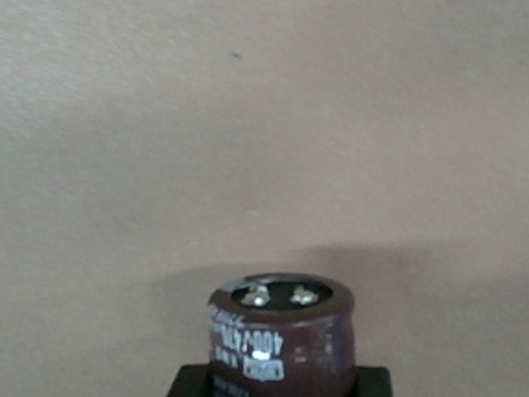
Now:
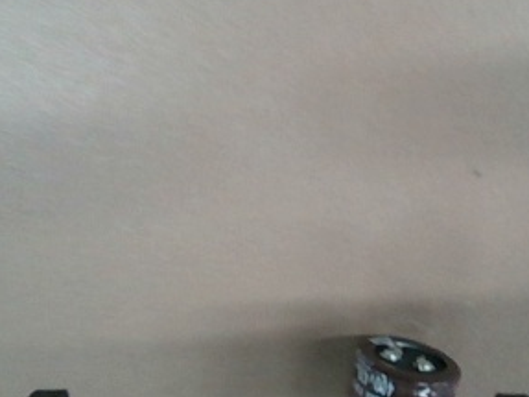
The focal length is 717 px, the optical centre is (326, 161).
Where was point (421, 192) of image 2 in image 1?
[175, 86]
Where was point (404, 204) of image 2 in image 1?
[157, 102]
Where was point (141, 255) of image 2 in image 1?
out of view
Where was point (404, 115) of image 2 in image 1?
out of view
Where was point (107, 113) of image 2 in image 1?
out of view
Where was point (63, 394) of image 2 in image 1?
on the gripper
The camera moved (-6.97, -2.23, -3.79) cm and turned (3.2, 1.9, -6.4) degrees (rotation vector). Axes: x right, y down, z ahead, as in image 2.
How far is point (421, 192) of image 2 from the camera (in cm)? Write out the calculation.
Match in image 1: (175, 86)
Lens distortion: small
With the camera's turn undone = (175, 86) rotated by (-3.2, -1.9, 6.4) degrees = (158, 108)
Disparity in x = 158 - 421 = -263 px
Pixels from centre = 158 - 326 = -168 px
Depth = (focal length × move right - pixels from centre × move ahead) / disparity = (717 × (-6.97) - (-168) × (-3.79)) / (-263) = (-4997.49 - 636.72) / (-263) = -5634.21 / (-263) = 21.4 cm
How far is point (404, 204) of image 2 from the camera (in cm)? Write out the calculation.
Match in image 1: (157, 102)
Lens distortion: small
With the camera's turn undone = (157, 102) rotated by (-3.2, -1.9, 6.4) degrees = (138, 122)
Disparity in x = 138 - 404 = -266 px
Pixels from centre = 138 - 326 = -188 px
Depth = (focal length × move right - pixels from centre × move ahead) / disparity = (717 × (-6.97) - (-188) × (-3.79)) / (-266) = (-4997.49 - 712.52) / (-266) = -5710.01 / (-266) = 21.5 cm
